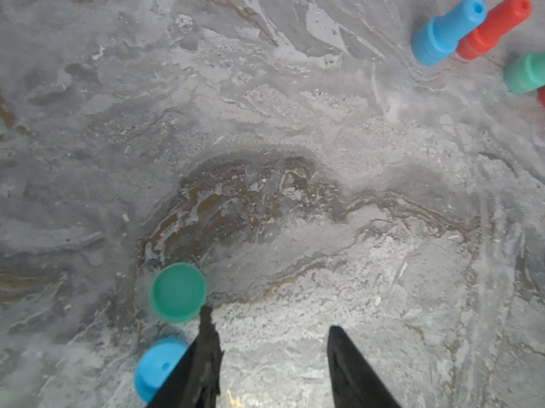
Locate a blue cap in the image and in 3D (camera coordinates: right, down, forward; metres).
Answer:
(158, 368), at (-0.053, 0.072, 0.125)

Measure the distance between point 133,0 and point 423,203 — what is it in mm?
210

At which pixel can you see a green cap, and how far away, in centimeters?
(177,292), 13.0 centimeters

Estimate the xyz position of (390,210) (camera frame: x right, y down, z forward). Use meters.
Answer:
(0.076, 0.004, 0.170)

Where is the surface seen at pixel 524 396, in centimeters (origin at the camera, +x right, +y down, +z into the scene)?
(17.3, 12.4, 18.4)

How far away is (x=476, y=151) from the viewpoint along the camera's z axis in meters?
0.191

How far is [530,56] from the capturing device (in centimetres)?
19.2

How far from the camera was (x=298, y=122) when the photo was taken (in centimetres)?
15.9

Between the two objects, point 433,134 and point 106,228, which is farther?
point 433,134

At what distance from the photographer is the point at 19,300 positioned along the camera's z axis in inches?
4.67

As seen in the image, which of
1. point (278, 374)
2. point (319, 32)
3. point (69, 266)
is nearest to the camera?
point (69, 266)

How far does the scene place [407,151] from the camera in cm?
17.7

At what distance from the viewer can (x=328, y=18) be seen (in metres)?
0.170

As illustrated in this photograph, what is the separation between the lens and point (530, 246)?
0.644ft

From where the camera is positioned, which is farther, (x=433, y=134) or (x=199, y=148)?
(x=433, y=134)

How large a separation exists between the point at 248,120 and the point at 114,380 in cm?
14.0

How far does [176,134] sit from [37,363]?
0.117 m

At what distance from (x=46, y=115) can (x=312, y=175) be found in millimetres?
140

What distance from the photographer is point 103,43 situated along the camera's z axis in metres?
0.135
